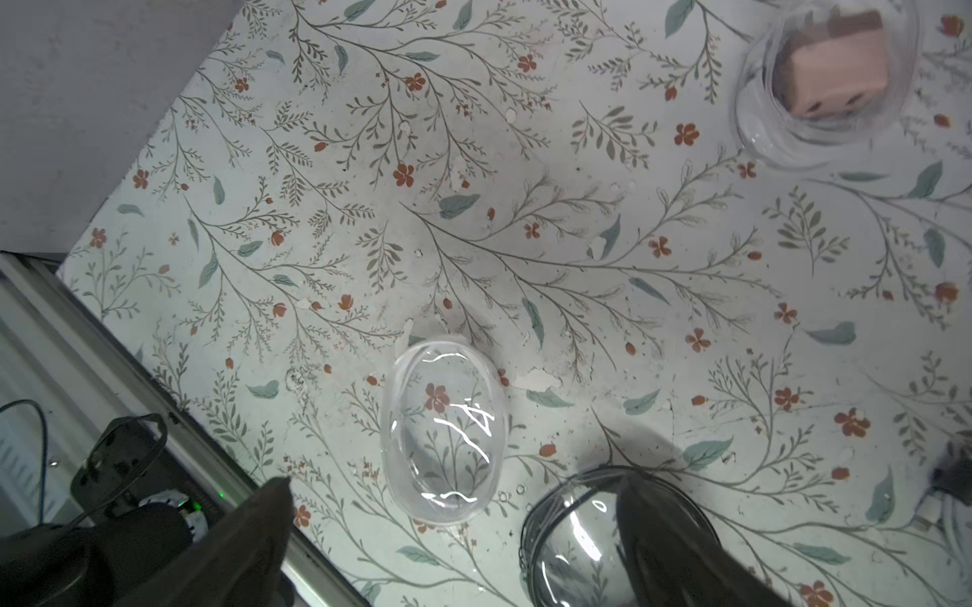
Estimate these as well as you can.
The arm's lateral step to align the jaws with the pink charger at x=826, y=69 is 8.5 in to the right.
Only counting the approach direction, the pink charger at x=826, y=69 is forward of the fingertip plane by 6.9 in.
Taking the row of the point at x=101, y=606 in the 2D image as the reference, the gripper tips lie above it.
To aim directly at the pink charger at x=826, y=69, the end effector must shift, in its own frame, up.
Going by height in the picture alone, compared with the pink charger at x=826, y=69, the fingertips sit lower.
